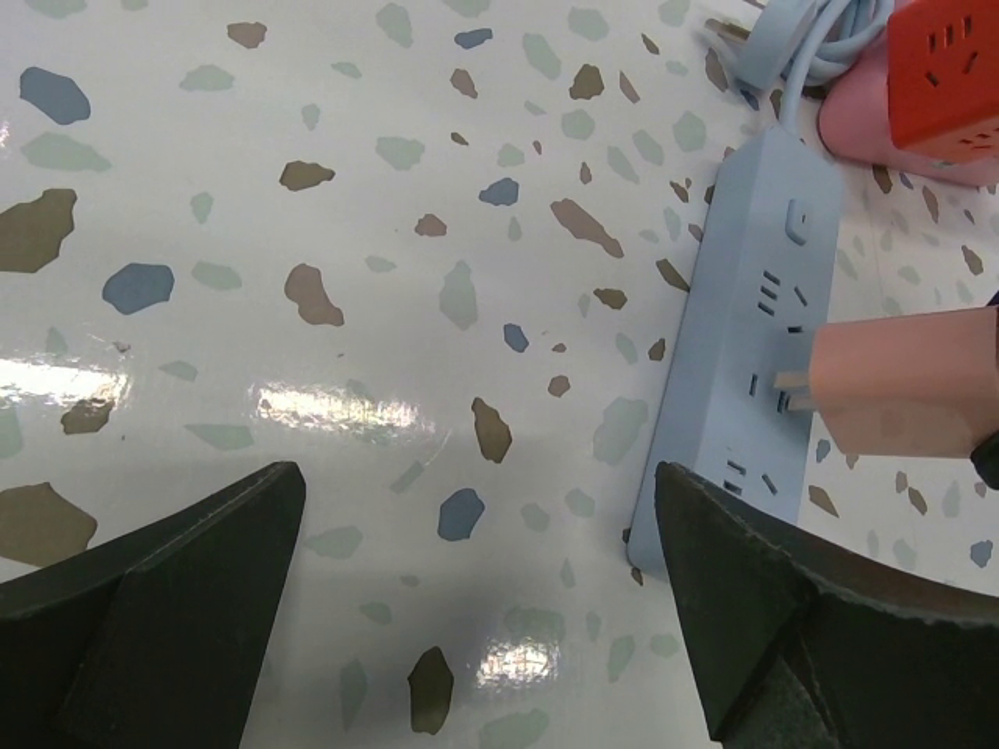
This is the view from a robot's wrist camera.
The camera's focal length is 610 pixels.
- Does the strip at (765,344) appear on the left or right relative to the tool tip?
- Right.
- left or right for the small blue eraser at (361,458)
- No small blue eraser in this image.
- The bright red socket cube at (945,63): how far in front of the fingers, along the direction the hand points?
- 0.165 meters.
